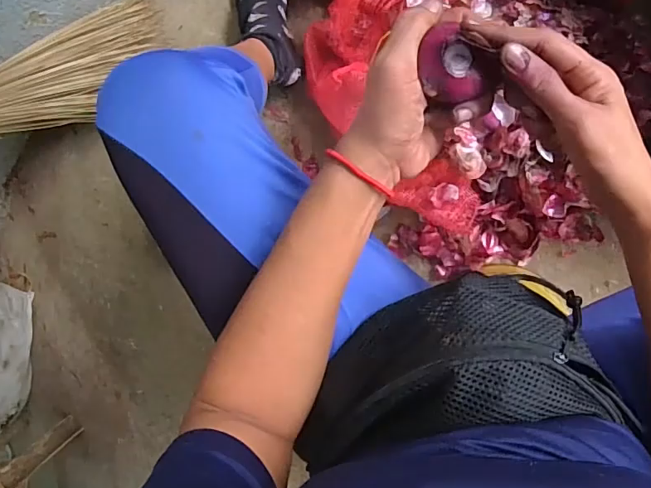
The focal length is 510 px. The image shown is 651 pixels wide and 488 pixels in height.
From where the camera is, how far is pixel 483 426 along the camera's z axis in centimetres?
28.5

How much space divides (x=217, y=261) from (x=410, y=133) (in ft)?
0.537

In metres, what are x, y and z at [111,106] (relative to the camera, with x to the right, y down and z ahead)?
(-0.170, -0.107, 0.362)

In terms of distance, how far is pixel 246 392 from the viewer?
33.3 centimetres

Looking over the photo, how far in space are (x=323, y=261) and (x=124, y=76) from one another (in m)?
0.219

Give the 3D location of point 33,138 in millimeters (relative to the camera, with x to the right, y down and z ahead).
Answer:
(-680, -249, 1010)

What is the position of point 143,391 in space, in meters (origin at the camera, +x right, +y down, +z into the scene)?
(-0.408, 0.301, 1.030)

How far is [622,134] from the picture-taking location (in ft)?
0.818

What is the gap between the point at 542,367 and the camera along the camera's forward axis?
0.923 ft

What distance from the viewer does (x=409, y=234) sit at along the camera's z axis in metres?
0.782

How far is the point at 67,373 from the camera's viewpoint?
1.078m

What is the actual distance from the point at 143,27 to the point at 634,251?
0.913 m

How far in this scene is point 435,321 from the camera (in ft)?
1.065

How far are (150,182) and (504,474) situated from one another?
11.98 inches

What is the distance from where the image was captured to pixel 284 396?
34.1 cm

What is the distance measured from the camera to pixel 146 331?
0.995 meters

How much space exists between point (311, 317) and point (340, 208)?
0.075 metres
